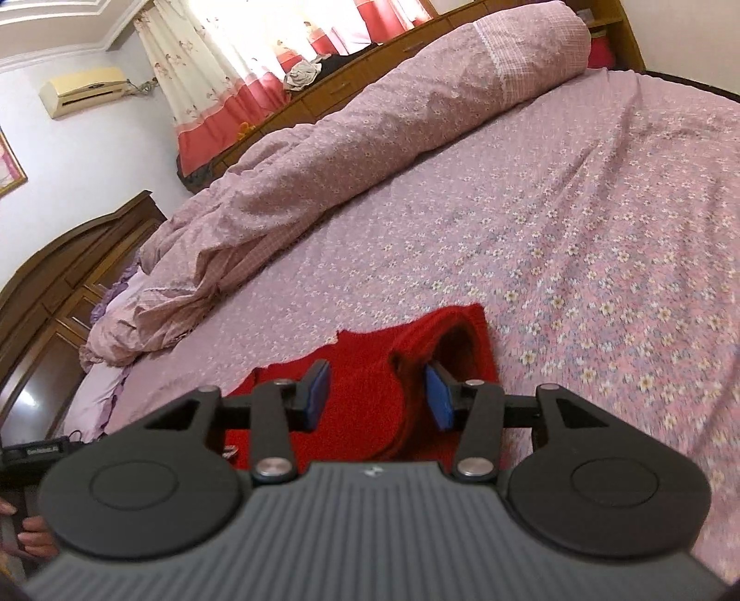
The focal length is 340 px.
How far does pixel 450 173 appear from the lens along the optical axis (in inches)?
20.94

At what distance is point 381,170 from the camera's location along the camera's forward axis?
0.65m

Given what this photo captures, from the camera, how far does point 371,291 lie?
42.2 cm

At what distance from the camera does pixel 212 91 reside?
7.192 ft

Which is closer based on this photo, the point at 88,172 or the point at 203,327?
the point at 203,327

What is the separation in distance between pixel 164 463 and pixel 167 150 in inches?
119.01

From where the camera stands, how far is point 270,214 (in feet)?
2.25

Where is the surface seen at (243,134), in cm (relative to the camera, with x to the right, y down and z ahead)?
(-98.5, -112.1, 228.3)

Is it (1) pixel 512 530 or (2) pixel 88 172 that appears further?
(2) pixel 88 172

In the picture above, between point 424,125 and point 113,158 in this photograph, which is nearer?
point 424,125

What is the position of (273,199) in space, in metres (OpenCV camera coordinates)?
(-0.208, -0.173, 0.671)

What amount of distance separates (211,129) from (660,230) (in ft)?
9.33

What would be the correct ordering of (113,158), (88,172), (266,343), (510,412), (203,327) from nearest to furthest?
(510,412)
(266,343)
(203,327)
(88,172)
(113,158)

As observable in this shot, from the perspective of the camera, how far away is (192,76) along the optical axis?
210.2cm

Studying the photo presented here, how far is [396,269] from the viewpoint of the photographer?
42.7 cm

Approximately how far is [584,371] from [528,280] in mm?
105

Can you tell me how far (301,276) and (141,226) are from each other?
72.62 inches

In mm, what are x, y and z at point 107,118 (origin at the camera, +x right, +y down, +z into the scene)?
(-2005, -1247, 1772)

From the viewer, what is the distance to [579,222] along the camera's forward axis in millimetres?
272

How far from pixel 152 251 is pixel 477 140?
1167 millimetres

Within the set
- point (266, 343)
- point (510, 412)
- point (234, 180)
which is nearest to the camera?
point (510, 412)

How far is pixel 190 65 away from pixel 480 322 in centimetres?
296.6

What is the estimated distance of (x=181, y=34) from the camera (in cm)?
189.4
